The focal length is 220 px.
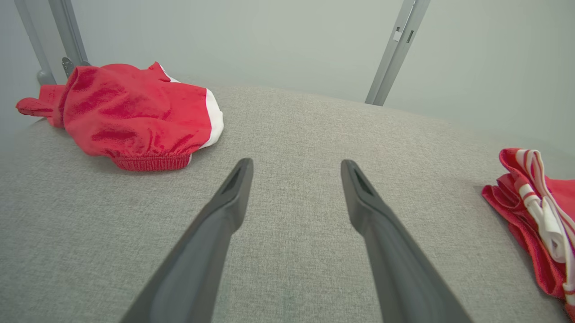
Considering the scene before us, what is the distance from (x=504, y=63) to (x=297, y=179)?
2.905 ft

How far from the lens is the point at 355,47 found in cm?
67.0

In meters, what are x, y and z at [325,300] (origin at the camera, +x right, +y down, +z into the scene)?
(0.028, 0.107, 0.159)

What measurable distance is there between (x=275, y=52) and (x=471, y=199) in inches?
24.54

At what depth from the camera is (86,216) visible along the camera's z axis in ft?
0.568

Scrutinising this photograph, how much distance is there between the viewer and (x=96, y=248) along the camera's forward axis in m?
0.158

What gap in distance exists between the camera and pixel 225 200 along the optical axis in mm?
79

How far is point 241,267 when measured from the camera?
0.545 feet

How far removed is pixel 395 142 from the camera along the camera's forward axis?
0.329 m

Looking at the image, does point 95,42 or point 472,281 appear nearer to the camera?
point 472,281

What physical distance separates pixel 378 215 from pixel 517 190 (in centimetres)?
26.8

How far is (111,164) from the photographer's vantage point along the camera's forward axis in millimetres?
215

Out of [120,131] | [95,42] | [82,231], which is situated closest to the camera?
[82,231]

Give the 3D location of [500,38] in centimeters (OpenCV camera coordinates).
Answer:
(65.7, -36.0, 63.6)

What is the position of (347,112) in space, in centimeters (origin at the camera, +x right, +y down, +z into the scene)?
(10.8, -7.6, 39.4)

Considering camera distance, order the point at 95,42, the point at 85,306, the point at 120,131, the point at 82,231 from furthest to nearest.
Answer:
1. the point at 95,42
2. the point at 120,131
3. the point at 82,231
4. the point at 85,306

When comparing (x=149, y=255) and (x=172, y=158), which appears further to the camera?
(x=172, y=158)

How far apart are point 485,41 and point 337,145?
73.2 cm

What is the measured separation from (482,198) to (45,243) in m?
0.435

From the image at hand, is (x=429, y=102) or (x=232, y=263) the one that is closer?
(x=232, y=263)

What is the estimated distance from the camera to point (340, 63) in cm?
69.7

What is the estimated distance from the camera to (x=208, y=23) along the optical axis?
25.02 inches

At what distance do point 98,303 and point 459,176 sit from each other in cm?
39.1
